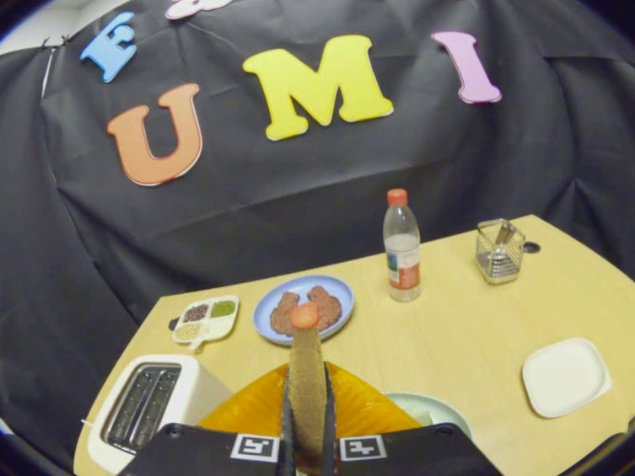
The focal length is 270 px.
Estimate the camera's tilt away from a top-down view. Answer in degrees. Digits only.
66

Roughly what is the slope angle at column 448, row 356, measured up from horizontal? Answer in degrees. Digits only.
0

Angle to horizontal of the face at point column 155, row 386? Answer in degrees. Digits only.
6

